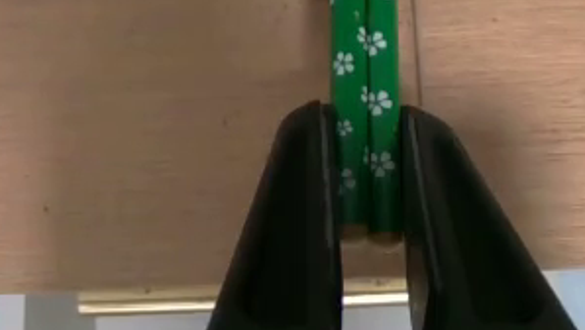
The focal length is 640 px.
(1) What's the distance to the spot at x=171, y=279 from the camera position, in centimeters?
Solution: About 12.8 cm
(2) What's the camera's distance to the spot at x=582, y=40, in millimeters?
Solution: About 131 mm
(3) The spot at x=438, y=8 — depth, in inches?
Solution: About 5.3 in
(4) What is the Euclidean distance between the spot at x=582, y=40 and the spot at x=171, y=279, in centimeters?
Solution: About 9.7 cm
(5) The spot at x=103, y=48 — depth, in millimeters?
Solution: About 135 mm
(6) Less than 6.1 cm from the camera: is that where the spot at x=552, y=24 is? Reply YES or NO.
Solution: NO
